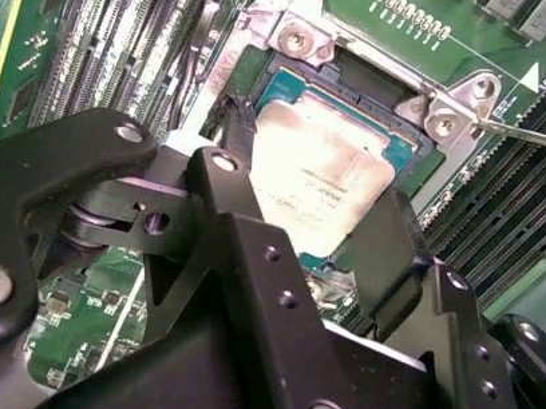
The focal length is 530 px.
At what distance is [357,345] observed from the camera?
9.1 centimetres

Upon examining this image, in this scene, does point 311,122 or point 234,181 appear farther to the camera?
point 311,122

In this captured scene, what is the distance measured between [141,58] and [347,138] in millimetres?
59

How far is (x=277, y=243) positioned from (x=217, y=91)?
0.224 ft

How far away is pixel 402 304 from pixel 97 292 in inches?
4.54

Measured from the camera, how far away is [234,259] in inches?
3.34

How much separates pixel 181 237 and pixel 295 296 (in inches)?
1.55

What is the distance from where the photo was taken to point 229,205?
0.102 meters

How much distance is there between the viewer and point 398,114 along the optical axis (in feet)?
0.484

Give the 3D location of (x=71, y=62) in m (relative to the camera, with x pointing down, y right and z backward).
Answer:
(-0.038, -0.054, -0.141)

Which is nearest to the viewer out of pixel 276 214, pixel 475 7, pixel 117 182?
pixel 117 182

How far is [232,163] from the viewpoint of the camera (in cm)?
11.5

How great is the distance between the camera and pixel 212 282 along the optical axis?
0.306 feet

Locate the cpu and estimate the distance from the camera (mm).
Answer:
[316,175], 150 mm

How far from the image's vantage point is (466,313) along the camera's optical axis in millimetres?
108

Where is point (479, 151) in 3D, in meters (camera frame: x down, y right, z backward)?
(-0.015, 0.060, -0.155)

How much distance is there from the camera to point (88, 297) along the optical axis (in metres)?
0.192

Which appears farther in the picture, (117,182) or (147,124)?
(147,124)
